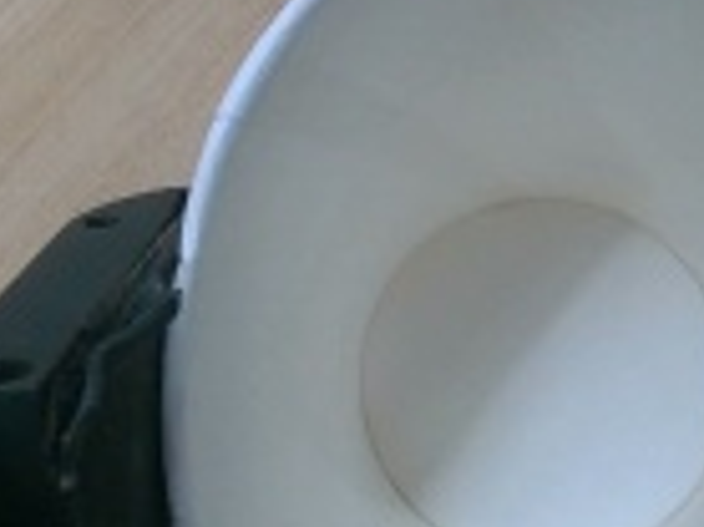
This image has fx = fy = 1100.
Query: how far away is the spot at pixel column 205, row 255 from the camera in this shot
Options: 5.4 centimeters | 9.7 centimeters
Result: 9.7 centimeters
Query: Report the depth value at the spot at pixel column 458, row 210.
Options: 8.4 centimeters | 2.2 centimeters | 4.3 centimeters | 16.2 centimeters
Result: 16.2 centimeters
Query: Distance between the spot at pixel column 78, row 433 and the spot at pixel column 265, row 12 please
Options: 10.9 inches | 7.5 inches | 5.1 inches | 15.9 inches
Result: 5.1 inches
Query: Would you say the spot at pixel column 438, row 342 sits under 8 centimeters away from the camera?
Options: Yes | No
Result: No
